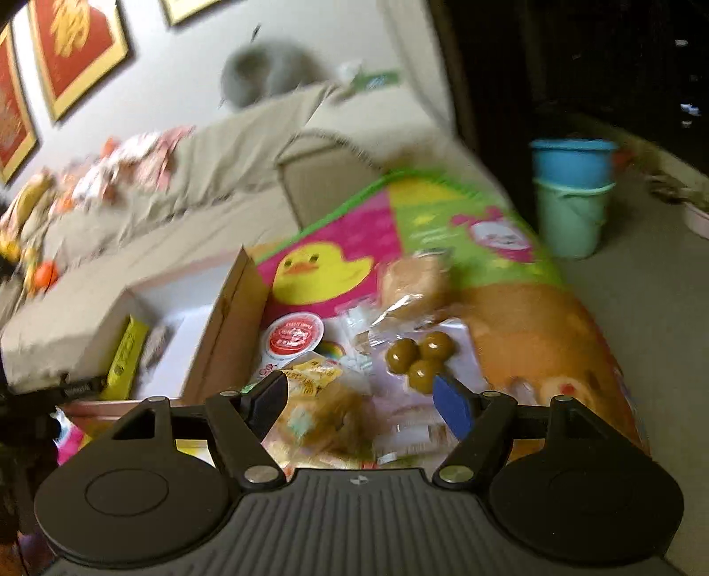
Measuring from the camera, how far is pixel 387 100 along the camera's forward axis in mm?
579

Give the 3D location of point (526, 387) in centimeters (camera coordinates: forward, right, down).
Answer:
(20.3, 11.6, 6.1)

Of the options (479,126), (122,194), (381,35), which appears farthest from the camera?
(122,194)

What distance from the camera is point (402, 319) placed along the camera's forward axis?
0.866 feet

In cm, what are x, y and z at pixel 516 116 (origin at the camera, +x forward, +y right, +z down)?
(76.5, 45.0, -52.6)

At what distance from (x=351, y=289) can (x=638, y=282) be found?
1.139 metres

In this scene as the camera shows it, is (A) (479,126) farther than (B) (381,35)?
No

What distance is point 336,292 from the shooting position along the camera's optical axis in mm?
346

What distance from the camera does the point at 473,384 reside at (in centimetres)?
21.3

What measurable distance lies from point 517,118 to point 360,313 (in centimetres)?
84.1

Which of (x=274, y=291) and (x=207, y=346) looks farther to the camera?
(x=274, y=291)

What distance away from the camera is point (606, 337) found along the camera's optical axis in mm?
777

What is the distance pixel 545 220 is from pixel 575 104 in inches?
85.60

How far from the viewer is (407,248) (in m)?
0.371

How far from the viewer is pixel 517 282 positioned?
0.957 ft

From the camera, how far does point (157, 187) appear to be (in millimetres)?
1046

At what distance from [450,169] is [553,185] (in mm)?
735

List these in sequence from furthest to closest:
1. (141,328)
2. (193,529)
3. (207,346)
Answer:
(141,328) > (207,346) > (193,529)

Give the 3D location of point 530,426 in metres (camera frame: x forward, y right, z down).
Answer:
(0.080, 0.048, 0.036)

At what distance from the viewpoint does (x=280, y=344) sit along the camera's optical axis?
0.286m

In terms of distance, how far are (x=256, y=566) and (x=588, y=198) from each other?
1.192 meters

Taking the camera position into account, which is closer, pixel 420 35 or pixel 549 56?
pixel 420 35

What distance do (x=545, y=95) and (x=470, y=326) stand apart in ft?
11.282
